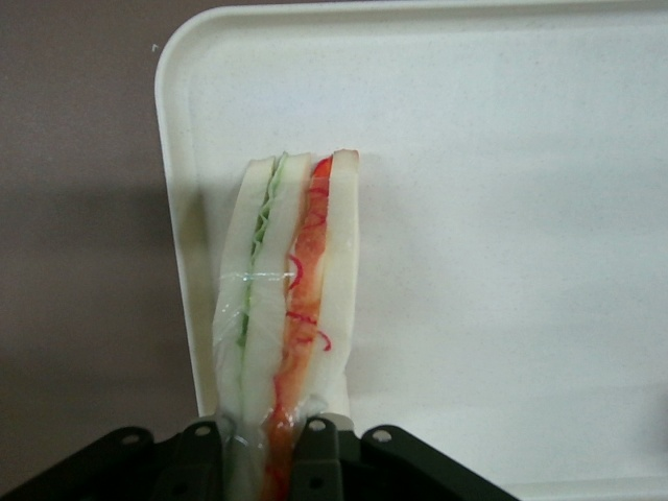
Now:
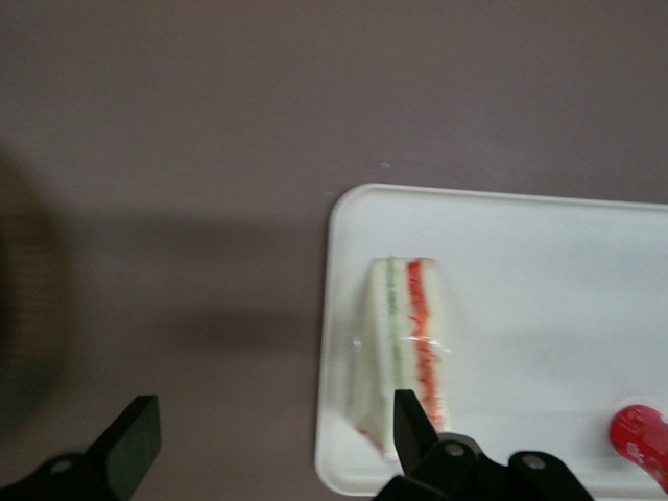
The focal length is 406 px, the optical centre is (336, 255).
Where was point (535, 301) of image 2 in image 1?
[550, 207]
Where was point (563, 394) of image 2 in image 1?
[606, 358]
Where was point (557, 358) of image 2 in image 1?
[594, 301]
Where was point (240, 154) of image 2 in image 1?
out of view
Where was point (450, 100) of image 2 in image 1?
out of view
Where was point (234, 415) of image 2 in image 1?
[80, 437]
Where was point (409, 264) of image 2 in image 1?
[314, 167]
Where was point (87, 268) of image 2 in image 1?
out of view
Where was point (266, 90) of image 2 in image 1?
out of view
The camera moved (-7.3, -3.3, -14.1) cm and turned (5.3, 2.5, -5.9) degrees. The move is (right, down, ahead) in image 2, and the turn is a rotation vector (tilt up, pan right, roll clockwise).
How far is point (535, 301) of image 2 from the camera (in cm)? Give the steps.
In image 1: (550, 207)
Lens distortion: small
Without the rotation = (550, 207) rotated by (-5.3, -2.5, 5.9) degrees = (529, 266)
Disparity in y = 266 − 301 = -35 px
Pixels from centre = 266 − 255 = 11 px
Depth = (focal length × move down − pixels from centre × move ahead) ÷ disparity = (406 × (-3.3) − 11 × (-14.1)) ÷ (-35) = (-1339.8 − (-155.1)) ÷ (-35) = -1184.7 ÷ (-35) = 33.8 cm
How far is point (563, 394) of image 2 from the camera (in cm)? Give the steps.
In image 1: (606, 358)
Lens distortion: small
Without the rotation = (606, 358) rotated by (-5.3, -2.5, 5.9) degrees = (575, 422)
Disparity in y = 422 − 394 = 28 px
Pixels from centre = 422 − 255 = 167 px
Depth = (focal length × move down − pixels from centre × move ahead) ÷ disparity = (406 × (-3.3) − 167 × (-14.1)) ÷ 28 = (-1339.8 − (-2354.7)) ÷ 28 = 1014.9 ÷ 28 = 36.2 cm
